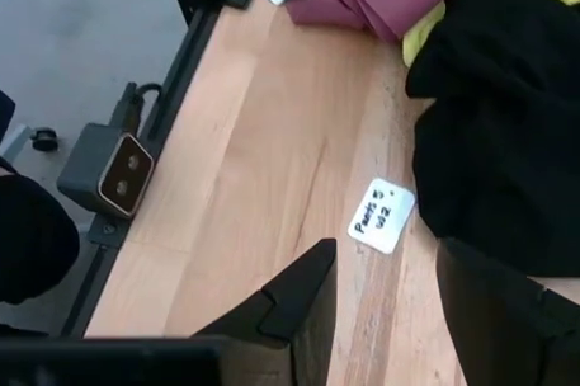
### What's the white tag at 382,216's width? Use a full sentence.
The breadth of the white tag at 382,216 is about 34 millimetres.

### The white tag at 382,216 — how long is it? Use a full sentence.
The true length of the white tag at 382,216, not its pixel size, is 49 millimetres.

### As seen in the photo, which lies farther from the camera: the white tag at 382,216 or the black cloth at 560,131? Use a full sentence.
Of the white tag at 382,216 and the black cloth at 560,131, the more remote from the camera is the white tag.

